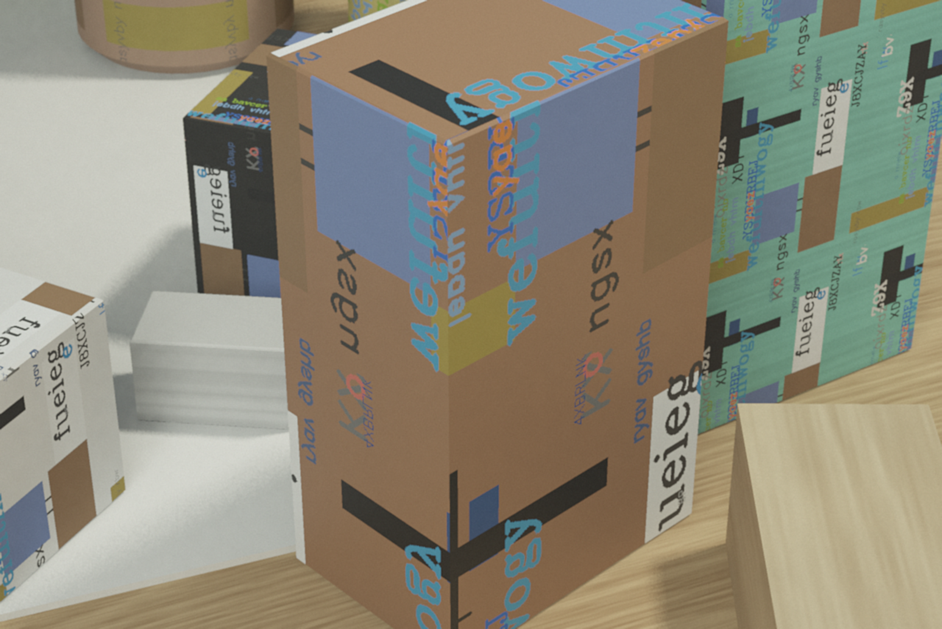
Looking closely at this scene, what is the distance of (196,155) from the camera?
0.611 metres

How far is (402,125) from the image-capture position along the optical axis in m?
0.438

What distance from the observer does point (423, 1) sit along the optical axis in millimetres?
490

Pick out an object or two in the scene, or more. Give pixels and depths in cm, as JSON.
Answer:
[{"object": "block", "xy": [210, 361], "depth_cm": 58.2}]

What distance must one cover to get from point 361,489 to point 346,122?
0.103m

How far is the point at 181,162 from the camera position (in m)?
0.732

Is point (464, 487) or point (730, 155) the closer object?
point (464, 487)

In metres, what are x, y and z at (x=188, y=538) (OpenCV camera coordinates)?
(-0.077, 0.061, 0.551)

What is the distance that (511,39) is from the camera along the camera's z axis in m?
0.472

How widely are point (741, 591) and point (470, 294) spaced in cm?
12.1

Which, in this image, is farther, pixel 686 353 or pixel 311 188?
pixel 686 353

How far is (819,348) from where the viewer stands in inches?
23.91

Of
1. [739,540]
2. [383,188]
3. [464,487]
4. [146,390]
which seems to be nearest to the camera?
[383,188]

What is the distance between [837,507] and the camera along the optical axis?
491 millimetres

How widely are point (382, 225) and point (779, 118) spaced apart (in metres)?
0.144

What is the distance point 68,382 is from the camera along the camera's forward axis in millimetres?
529

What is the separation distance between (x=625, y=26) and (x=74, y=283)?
0.255 meters

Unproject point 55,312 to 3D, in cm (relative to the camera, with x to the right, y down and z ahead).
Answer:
(-10.9, 0.0, 52.8)
